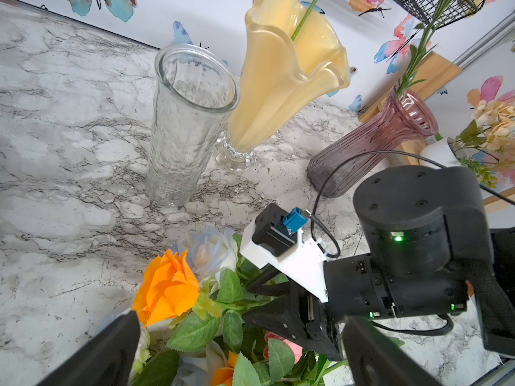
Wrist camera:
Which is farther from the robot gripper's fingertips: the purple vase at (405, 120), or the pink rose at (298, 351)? purple vase
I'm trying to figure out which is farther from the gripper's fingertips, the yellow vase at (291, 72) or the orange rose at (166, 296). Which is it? yellow vase
